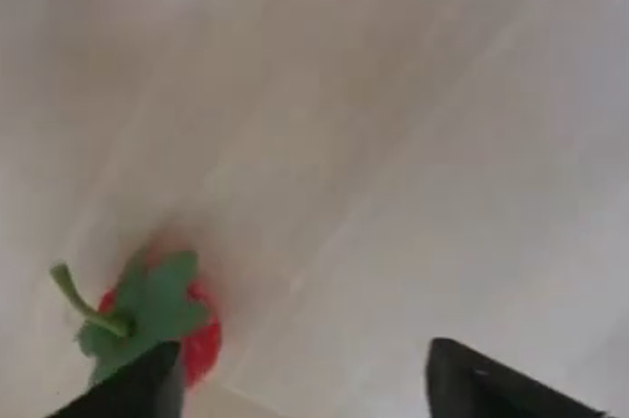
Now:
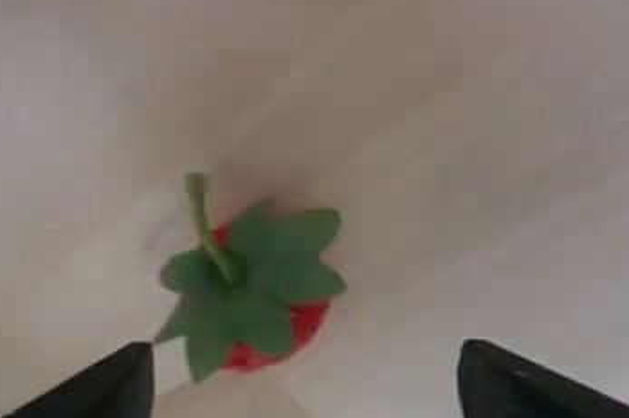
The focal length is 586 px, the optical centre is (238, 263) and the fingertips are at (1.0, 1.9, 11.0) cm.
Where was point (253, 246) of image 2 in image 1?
[136, 301]
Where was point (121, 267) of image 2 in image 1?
[54, 341]
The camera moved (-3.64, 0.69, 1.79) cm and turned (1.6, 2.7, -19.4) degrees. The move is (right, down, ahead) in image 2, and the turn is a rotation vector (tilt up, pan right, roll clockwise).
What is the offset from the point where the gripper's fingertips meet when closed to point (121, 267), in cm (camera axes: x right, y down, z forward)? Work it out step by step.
In image 1: (54, 341)
Lens distortion: small
With the camera's turn undone = (54, 341) rotated by (-1.6, -2.7, 19.4) degrees = (4, 287)
Parallax in x = 4 - 121 = -117 px
Pixels from centre = 4 - 238 = -234 px
Depth = (focal length × move right - pixels from centre × move ahead) / parallax = (586 × (-3.64) - (-234) × 1.79) / (-117) = (-2133.04 - (-418.86)) / (-117) = -1714.18 / (-117) = 14.7 cm
Right of the camera = (x - centre x) × depth / focal length = (121 - 238) × 14.7 / 586 = -2.9 cm
Down from the camera = (y - centre y) × depth / focal length = (267 - 263) × 14.7 / 586 = 0.1 cm
From the fingertips = (right, down, depth) - fingertips = (-2.9, 0.1, 14.7) - (1.0, 1.9, 11.0) = (-3.9, -1.8, 3.7) cm
Between the fingers? no
